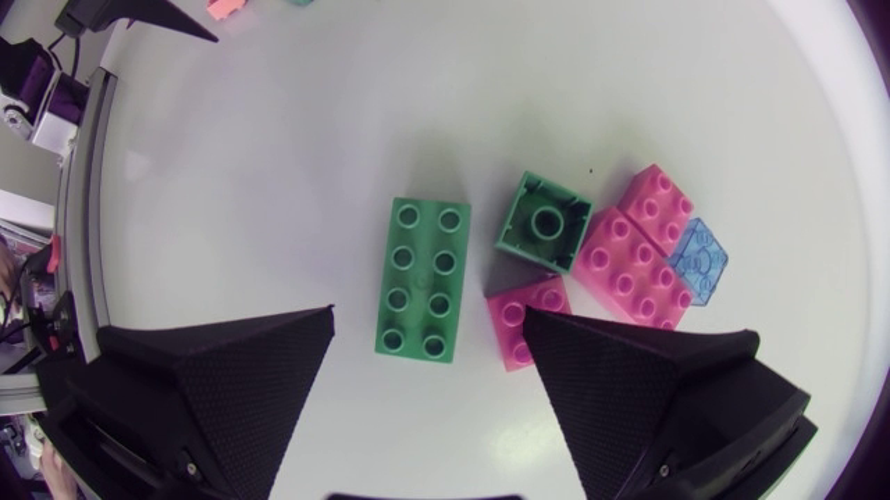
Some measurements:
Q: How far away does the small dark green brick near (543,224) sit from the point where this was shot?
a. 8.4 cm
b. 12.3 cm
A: b. 12.3 cm
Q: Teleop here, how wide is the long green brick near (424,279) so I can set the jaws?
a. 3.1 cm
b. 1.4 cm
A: a. 3.1 cm
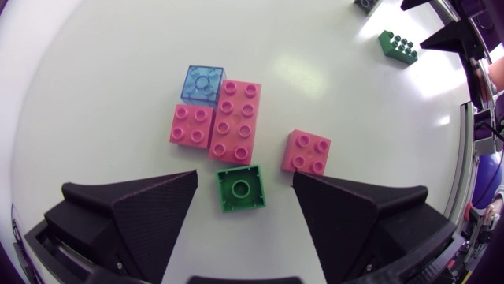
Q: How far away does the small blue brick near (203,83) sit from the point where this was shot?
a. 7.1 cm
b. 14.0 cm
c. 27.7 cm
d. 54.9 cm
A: b. 14.0 cm
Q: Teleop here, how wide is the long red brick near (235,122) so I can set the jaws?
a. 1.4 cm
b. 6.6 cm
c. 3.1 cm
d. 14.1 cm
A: c. 3.1 cm
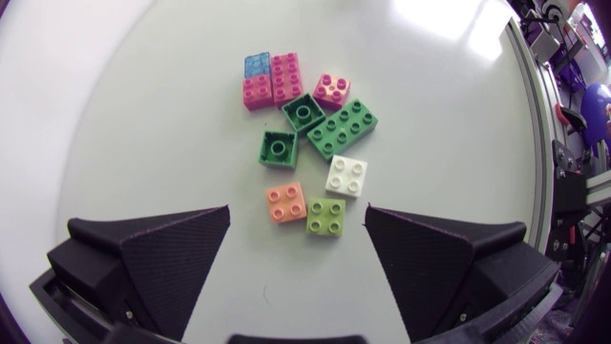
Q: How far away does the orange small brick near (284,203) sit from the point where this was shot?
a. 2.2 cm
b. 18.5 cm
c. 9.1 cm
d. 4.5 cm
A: b. 18.5 cm
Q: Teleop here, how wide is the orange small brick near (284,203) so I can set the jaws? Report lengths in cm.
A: 3.2 cm.
